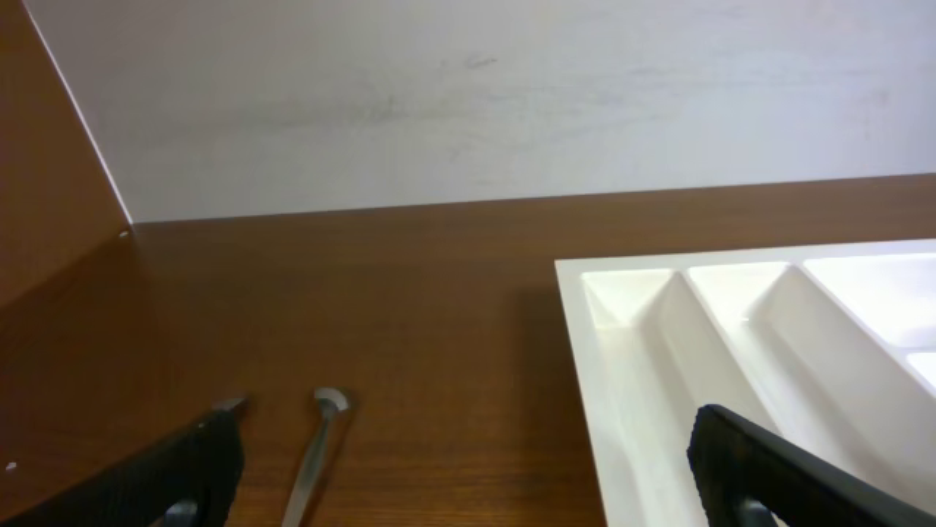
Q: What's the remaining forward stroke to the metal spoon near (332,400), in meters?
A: 0.187 meters
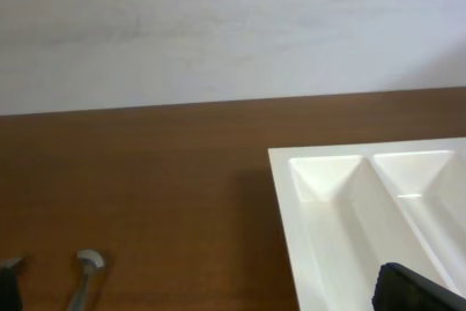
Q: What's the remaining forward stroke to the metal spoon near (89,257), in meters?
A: 0.190 meters
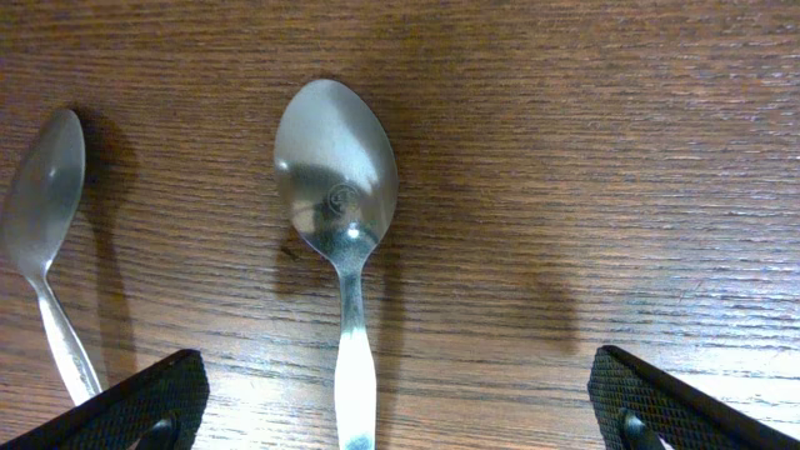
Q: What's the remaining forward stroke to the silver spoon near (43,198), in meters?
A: 0.024 meters
